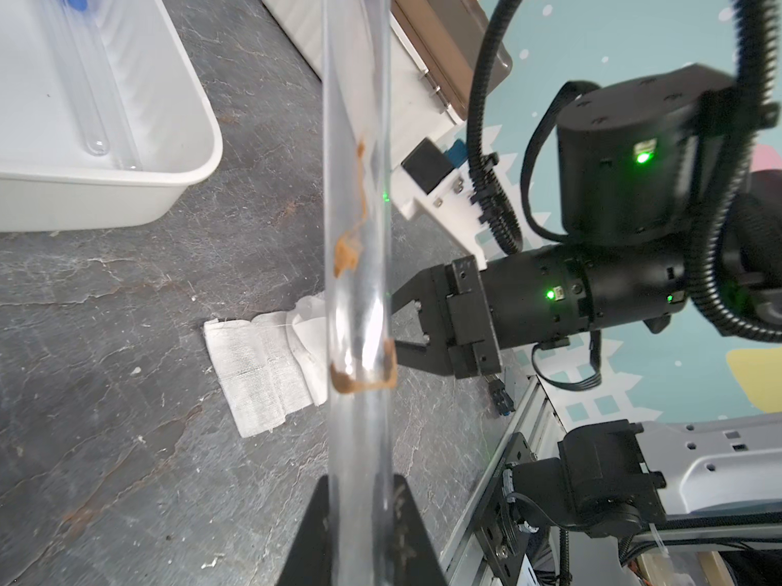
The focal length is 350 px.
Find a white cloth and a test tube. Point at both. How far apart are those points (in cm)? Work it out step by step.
White cloth: pixel (265, 352), depth ~ 25.5 cm
Test tube: pixel (83, 67), depth ~ 24.3 cm
Difference in the image plane ~ 22.8 cm
Depth difference = 25.5 - 24.3 = 1.2 cm
Distance = sqrt(difference in the image plane**2 + depth difference**2) = sqrt(22.8**2 + 1.2**2) = 22.8 cm
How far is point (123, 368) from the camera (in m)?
0.187
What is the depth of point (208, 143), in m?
0.219
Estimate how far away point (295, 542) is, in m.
0.070
